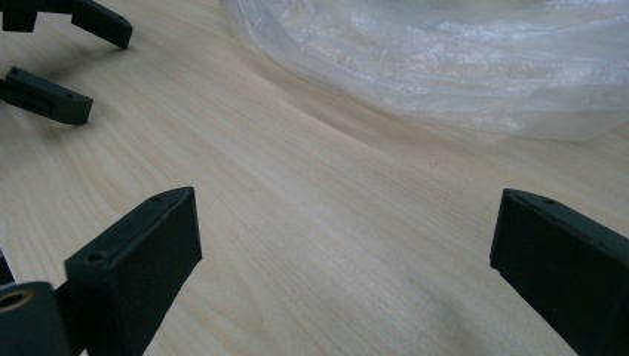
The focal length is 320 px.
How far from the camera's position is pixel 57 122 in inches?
8.65

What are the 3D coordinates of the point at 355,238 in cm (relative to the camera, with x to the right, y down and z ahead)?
(1.8, 2.7, 14.3)

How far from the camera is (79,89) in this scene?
24.4 cm

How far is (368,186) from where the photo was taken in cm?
16.0

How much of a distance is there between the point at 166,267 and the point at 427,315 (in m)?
0.095

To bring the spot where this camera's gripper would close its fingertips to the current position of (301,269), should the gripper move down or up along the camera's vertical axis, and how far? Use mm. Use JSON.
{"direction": "down", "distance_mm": 32}

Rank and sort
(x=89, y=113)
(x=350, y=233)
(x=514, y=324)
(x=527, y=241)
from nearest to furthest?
(x=527, y=241)
(x=514, y=324)
(x=350, y=233)
(x=89, y=113)

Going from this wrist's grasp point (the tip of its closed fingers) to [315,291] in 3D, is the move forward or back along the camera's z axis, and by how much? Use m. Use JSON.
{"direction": "forward", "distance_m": 0.018}

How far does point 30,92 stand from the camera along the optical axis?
18.7cm

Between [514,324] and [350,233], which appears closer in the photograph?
[514,324]

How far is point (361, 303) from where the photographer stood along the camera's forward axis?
126 millimetres

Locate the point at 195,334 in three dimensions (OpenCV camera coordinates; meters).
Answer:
(-0.047, 0.061, 0.126)

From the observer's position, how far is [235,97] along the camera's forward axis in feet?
0.713

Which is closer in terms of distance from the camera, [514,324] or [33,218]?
[514,324]

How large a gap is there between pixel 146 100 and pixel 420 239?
0.204 m

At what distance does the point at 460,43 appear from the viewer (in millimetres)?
174

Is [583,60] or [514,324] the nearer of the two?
[514,324]

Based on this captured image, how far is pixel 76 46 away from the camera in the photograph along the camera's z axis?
0.942 feet

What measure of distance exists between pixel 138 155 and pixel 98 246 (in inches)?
5.89

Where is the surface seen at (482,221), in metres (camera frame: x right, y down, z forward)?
(0.074, 0.019, 0.141)

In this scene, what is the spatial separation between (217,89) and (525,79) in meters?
0.185

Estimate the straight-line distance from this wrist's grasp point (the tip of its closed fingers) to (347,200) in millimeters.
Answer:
45

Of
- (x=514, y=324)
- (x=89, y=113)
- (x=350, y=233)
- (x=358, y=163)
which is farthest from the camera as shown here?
(x=89, y=113)

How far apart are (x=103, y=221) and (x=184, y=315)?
0.073 meters

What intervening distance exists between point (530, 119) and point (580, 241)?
0.111 m

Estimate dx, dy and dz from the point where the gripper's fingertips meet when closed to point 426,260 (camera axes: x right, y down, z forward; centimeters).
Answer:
(3.8, 2.8, 2.1)

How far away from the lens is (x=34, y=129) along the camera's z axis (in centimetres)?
21.6
